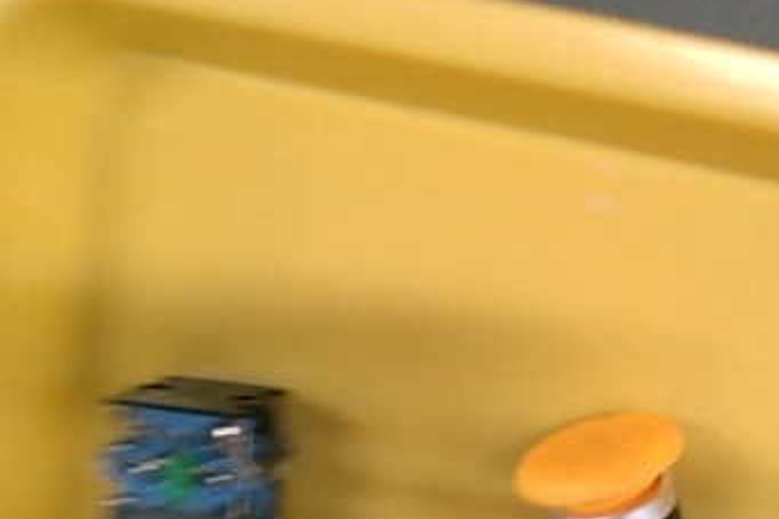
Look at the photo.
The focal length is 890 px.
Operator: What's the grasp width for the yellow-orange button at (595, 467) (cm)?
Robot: 3.8 centimetres, roughly.
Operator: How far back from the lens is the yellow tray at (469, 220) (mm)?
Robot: 214 millimetres, roughly.
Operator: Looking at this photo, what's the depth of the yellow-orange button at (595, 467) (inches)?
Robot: Maybe 7.7 inches.
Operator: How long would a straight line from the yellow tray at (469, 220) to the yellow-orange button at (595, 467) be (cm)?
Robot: roughly 6.7 centimetres
